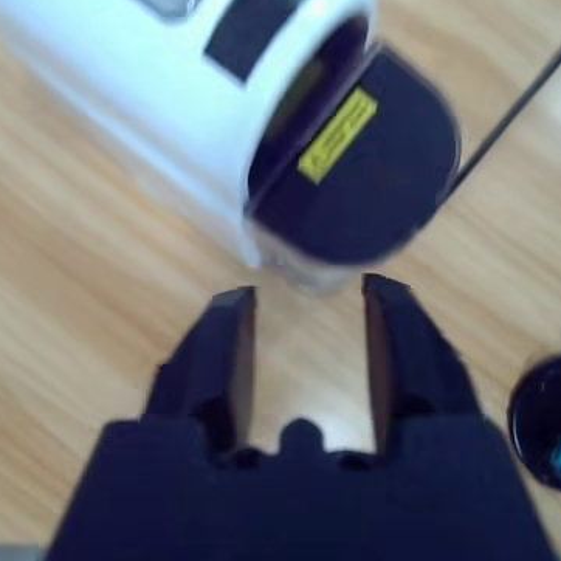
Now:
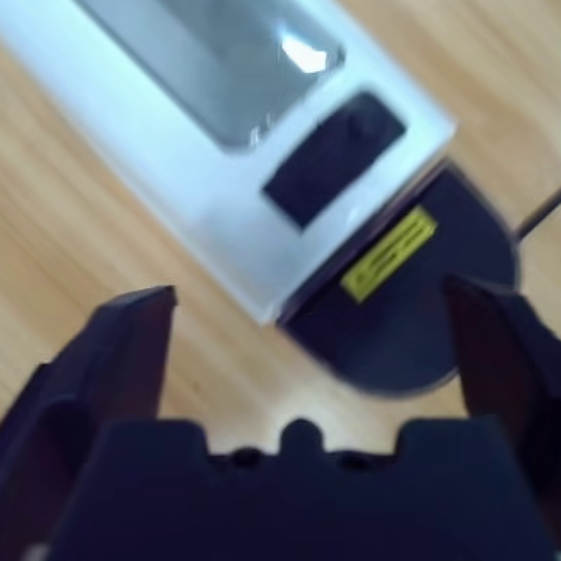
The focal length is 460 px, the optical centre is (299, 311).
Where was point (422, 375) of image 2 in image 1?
[384, 235]
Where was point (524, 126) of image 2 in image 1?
[470, 53]
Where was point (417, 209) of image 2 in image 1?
[358, 91]
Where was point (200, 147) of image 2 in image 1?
[147, 28]
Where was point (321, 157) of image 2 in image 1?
[251, 14]
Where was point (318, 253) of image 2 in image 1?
[261, 103]
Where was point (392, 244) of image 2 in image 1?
[340, 125]
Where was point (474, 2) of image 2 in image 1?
out of view
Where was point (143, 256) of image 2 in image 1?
[129, 222]
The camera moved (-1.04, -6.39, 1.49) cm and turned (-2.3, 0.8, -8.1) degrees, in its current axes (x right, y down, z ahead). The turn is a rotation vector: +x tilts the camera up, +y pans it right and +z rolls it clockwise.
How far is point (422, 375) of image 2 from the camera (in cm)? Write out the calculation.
In image 1: (384, 235)
Lens distortion: small
Without the rotation = (384, 235) rotated by (2.3, -0.8, 8.1) degrees = (389, 229)
Shift in y = 229 - 375 = -146 px
Pixels from centre = 229 - 311 = -82 px
Depth = (focal length * move down - pixels from centre * move ahead) / shift = (460 * (-6.39) - (-82) * 1.49) / (-146) = (-2939.4 - (-122.18)) / (-146) = -2817.22 / (-146) = 19.3 cm
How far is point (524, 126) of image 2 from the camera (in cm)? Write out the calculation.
In image 1: (470, 53)
Lens distortion: small
Without the rotation = (470, 53) rotated by (2.3, -0.8, 8.1) degrees = (503, 57)
Shift in y = 57 - 126 = -69 px
Pixels from centre = 57 - 311 = -254 px
Depth = (focal length * move down - pixels from centre * move ahead) / shift = (460 * (-6.39) - (-254) * 1.49) / (-69) = (-2939.4 - (-378.46)) / (-69) = -2560.94 / (-69) = 37.1 cm
